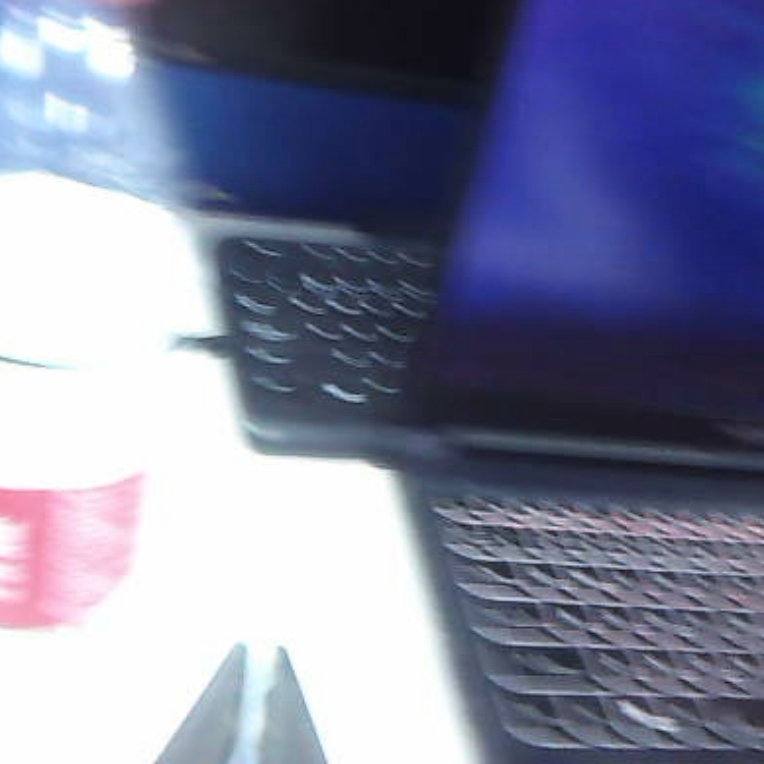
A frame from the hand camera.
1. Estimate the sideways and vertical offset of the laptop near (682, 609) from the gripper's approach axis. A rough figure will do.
14 cm to the right, 19 cm down
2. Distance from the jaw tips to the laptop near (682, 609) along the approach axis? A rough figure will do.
around 18 cm
